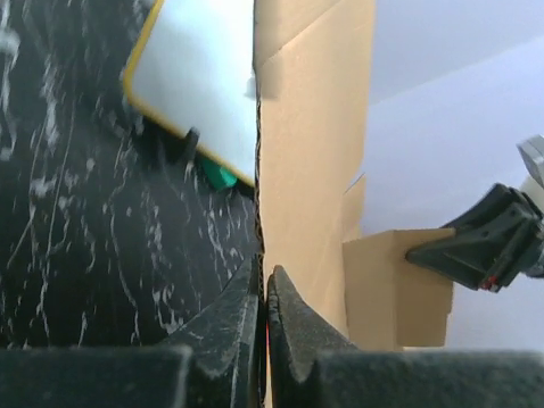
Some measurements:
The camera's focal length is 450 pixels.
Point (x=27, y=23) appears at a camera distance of 34 cm.
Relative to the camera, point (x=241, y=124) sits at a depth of 51 cm.
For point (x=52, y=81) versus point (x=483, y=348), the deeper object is point (x=483, y=348).
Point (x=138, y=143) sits 42 cm from the camera.
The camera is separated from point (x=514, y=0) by 76 cm.
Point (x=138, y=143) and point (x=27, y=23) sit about 13 cm from each other.
